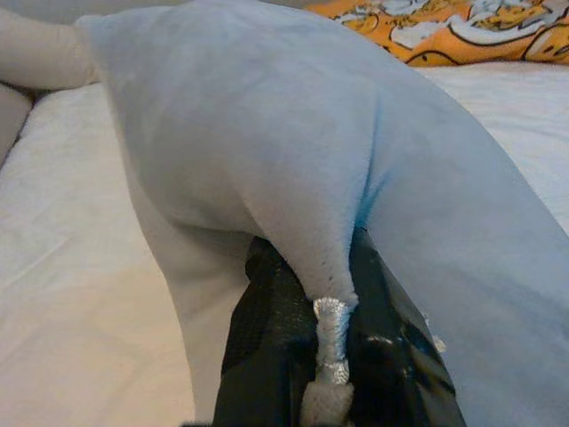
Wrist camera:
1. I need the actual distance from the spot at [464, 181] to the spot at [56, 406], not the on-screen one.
Around 12.7 in, point to point.
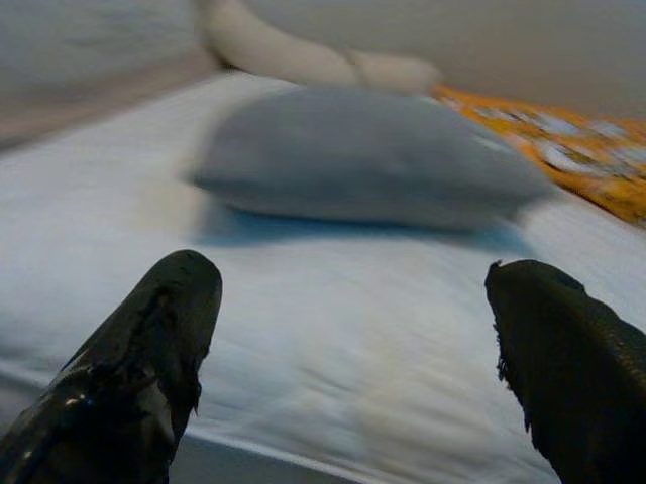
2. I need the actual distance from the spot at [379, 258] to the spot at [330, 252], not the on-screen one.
Around 2.3 in, point to point.
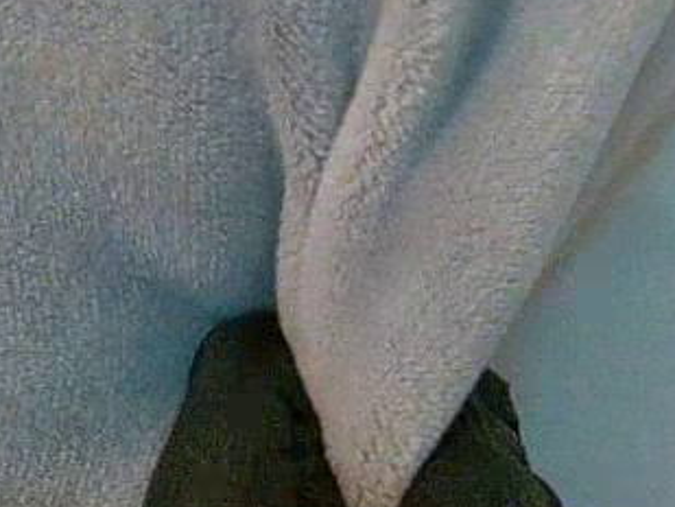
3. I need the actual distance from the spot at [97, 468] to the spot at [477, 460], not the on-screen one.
Around 1.7 in, point to point.
